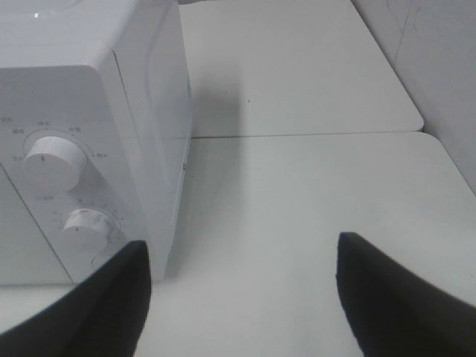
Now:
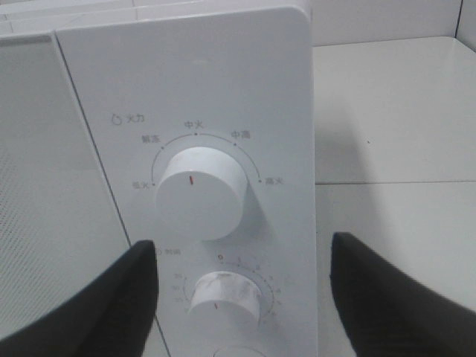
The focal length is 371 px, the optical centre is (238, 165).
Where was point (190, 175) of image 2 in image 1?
[41, 155]
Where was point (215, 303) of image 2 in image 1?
[76, 227]
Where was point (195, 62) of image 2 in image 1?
[37, 90]
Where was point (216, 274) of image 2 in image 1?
[79, 210]
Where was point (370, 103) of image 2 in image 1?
[260, 64]
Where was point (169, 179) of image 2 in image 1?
[30, 157]
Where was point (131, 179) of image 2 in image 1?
[10, 154]
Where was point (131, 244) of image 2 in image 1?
[18, 192]
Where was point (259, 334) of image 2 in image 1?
[117, 246]
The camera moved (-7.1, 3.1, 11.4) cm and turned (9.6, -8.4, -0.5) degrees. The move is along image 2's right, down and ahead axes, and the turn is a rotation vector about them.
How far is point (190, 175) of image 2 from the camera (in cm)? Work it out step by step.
Same point in image 1: (41, 155)
Lens distortion: small
Without the rotation = (41, 155) rotated by (-9.6, 8.4, 0.5) degrees = (105, 215)
Parallax in x = 105 - 190 = -85 px
Pixels from centre = 105 - 238 = -133 px
Depth = (focal length * move right - pixels from centre * move ahead) / parallax = (371 * (-7.1) - (-133) * 11.4) / (-85) = (-2634.1 - (-1516.2)) / (-85) = -1117.9 / (-85) = 13.2 cm
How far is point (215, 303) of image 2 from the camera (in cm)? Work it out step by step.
Same point in image 1: (76, 227)
Lens distortion: small
Without the rotation = (76, 227) rotated by (-9.6, 8.4, 0.5) degrees = (131, 287)
Parallax in x = 131 - 215 = -84 px
Pixels from centre = 131 - 238 = -107 px
Depth = (focal length * move right - pixels from centre * move ahead) / parallax = (371 * (-7.1) - (-107) * 11.4) / (-84) = (-2634.1 - (-1219.8)) / (-84) = -1414.3 / (-84) = 16.8 cm
